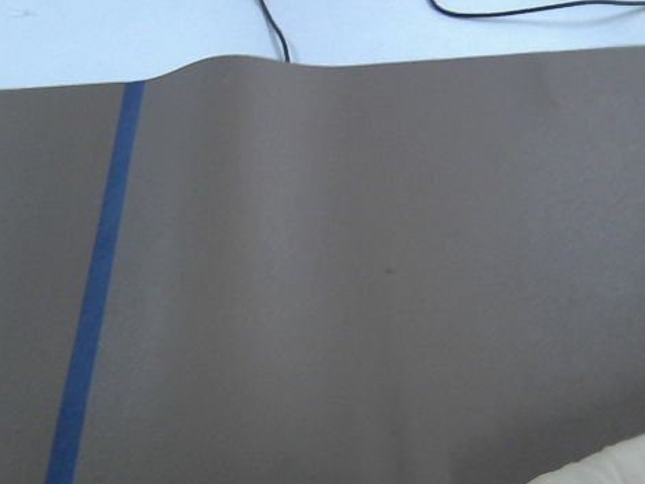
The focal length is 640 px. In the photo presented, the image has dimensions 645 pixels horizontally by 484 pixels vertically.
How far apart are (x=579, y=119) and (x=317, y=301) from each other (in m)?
0.16

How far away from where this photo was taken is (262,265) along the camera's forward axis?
0.27 meters

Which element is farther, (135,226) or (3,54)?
(3,54)

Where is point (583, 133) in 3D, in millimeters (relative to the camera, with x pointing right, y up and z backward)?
(123, 51, -302)

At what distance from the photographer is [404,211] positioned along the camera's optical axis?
283 millimetres

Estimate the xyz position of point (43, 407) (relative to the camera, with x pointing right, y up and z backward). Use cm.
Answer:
(-10.6, -6.3, -24.4)

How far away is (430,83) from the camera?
34.3 centimetres

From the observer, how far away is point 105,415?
0.24 m

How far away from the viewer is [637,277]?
0.26m

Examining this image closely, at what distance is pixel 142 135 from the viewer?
1.038 feet

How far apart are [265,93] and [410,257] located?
12.4 centimetres

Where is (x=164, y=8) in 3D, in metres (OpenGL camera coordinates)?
(-0.130, 0.192, -0.534)

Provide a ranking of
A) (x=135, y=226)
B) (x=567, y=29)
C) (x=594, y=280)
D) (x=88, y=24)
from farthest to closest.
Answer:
(x=88, y=24) > (x=567, y=29) > (x=135, y=226) > (x=594, y=280)

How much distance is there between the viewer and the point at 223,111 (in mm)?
319

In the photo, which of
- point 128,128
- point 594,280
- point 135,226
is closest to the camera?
point 594,280

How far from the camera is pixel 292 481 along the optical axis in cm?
22.4

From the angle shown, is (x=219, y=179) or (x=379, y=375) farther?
(x=219, y=179)

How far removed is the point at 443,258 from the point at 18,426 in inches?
7.04

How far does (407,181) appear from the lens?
0.29 m

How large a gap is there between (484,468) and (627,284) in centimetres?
9.8

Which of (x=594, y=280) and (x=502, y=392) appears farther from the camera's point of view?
(x=594, y=280)

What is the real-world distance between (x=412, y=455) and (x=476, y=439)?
0.078 feet

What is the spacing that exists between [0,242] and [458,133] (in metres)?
0.21
